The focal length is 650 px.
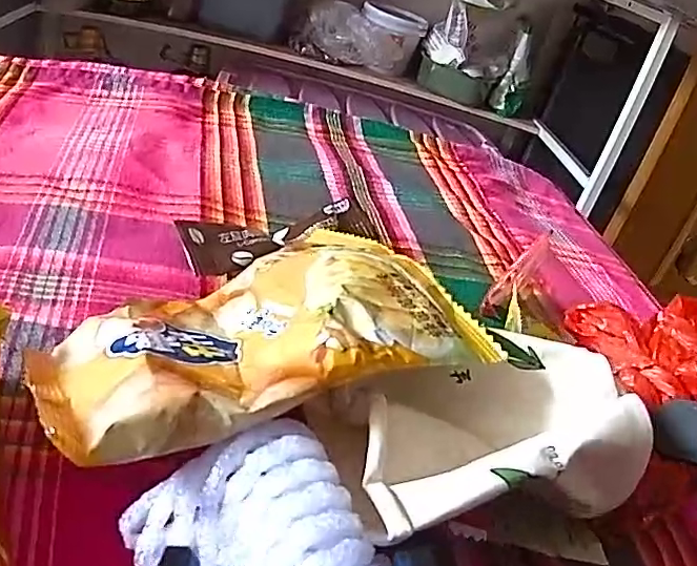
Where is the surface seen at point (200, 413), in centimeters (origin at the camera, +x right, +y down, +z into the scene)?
(-2.9, 2.5, 12.3)

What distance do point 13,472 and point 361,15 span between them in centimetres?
111.8

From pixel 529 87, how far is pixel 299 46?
455mm

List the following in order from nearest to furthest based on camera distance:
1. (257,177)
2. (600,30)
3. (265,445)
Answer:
1. (265,445)
2. (257,177)
3. (600,30)

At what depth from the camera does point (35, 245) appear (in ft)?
0.73

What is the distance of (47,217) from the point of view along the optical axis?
0.24 meters

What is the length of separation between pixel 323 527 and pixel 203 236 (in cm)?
16.0

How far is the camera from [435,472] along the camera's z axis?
0.14m

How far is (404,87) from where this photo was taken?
3.790ft

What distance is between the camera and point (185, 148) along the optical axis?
1.091 ft

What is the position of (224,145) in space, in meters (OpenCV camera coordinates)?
(-0.067, -0.078, 0.350)

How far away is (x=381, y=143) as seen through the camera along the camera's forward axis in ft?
1.40

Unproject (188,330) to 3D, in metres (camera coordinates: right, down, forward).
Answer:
(-0.036, 0.010, 0.144)

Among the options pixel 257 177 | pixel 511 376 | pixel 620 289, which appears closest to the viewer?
pixel 511 376

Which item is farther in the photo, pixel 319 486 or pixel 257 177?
pixel 257 177

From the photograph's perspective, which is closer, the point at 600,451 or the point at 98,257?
the point at 600,451

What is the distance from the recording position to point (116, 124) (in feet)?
1.09

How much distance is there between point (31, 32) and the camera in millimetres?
1061

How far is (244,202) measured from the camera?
0.982ft

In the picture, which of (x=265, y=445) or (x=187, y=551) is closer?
(x=187, y=551)

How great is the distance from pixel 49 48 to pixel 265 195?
1.08 m

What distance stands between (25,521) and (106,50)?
1.20 meters

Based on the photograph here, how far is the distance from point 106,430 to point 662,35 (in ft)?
3.31
